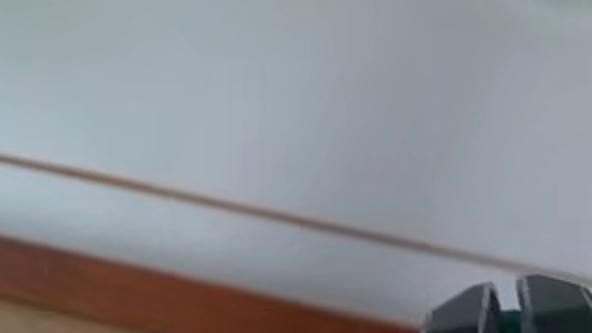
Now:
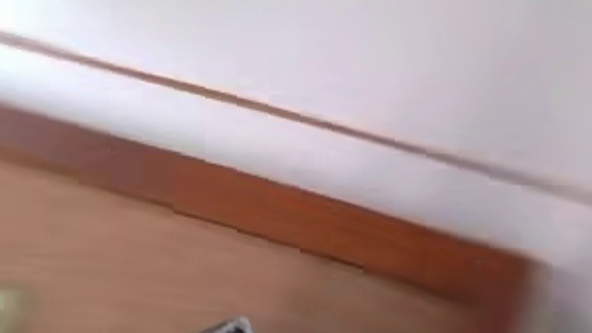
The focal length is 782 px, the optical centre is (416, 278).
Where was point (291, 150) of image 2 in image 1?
[187, 236]
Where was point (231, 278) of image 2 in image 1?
out of view
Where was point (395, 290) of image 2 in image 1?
out of view
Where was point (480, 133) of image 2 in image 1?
[380, 201]
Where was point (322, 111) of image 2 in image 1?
[216, 189]
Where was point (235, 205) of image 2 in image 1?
[133, 305]
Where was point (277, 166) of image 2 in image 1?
[173, 254]
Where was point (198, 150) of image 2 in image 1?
[86, 243]
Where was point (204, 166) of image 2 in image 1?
[95, 263]
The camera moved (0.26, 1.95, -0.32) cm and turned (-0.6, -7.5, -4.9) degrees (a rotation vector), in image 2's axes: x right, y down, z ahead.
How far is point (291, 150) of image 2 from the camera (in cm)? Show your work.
Same point in image 1: (187, 236)
Lens distortion: small
With the camera's turn undone = (187, 236) rotated by (0.6, 7.5, 4.9) degrees = (299, 215)
Parallax in y = 215 - 150 = 65 px
Pixels from centre = 215 - 278 = -63 px
Depth = (focal length · move down - pixels from centre · move ahead) / parallax = (782 · 1.95 - (-63) · (-0.32)) / 65 = (1524.9 - 20.16) / 65 = 1504.74 / 65 = 23.1 cm
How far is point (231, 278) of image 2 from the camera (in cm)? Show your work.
Same point in image 1: out of view, so can't triangulate
Depth ≈ 19.8 cm
